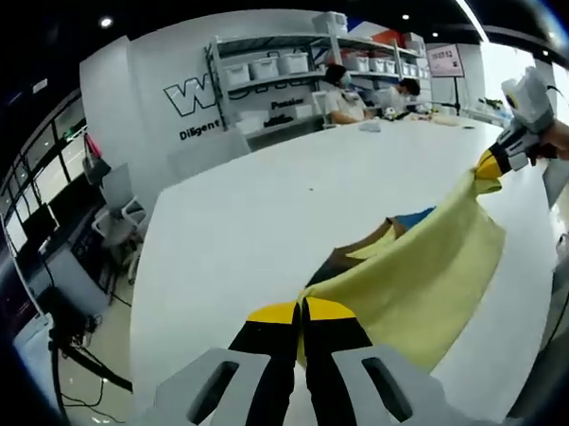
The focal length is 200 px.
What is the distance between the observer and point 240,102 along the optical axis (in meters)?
2.330

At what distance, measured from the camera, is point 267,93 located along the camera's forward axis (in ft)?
7.998

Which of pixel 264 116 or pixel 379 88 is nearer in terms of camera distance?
pixel 264 116

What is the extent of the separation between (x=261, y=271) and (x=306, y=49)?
3376mm

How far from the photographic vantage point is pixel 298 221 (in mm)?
395

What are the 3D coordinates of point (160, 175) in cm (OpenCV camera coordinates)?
(-156.5, -46.6, 213.9)

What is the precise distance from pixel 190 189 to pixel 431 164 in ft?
2.832

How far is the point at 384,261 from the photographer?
132 millimetres

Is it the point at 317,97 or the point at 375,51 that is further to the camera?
the point at 375,51

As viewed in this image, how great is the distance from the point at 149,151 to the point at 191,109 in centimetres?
73.7

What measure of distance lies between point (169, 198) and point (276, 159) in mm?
466

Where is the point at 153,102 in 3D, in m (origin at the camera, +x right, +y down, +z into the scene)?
(-1.632, -1.340, 1.796)

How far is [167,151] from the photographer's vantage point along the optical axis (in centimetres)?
212.4

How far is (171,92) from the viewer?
186.9cm

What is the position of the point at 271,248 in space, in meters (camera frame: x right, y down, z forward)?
(-0.022, 0.062, 0.344)

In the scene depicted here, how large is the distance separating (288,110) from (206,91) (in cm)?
110.8

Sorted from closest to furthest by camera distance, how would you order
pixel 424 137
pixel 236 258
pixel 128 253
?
pixel 236 258
pixel 424 137
pixel 128 253

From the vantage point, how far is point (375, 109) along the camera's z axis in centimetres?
233.1

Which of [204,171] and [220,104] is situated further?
[220,104]

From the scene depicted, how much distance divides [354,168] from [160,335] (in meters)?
0.607

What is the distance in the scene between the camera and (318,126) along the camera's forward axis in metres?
2.587

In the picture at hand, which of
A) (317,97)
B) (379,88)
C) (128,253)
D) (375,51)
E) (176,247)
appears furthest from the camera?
(379,88)

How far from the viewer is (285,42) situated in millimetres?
2001
